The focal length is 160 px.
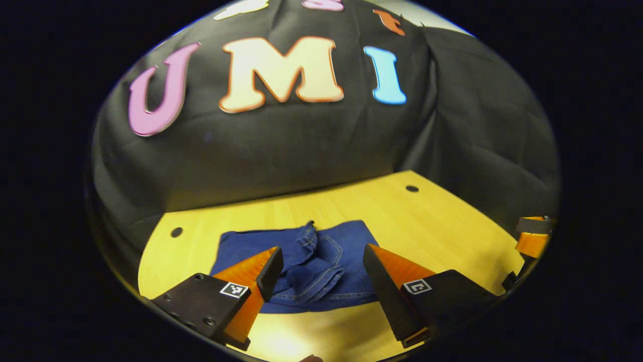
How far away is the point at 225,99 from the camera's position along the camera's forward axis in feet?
0.960
